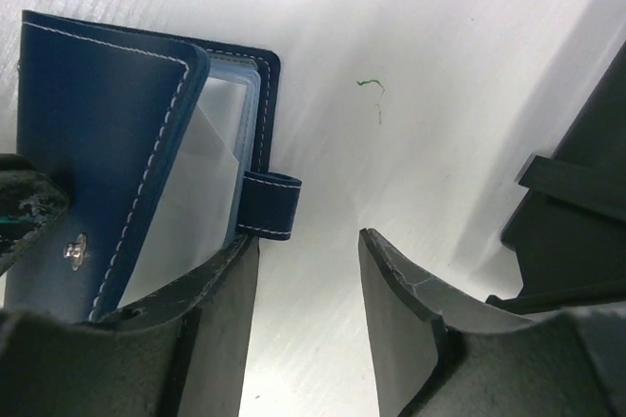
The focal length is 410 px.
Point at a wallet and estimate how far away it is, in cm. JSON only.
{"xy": [146, 103], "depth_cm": 8.6}
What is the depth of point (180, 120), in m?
0.082
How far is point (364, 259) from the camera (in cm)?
12.7
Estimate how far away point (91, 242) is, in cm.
10.0
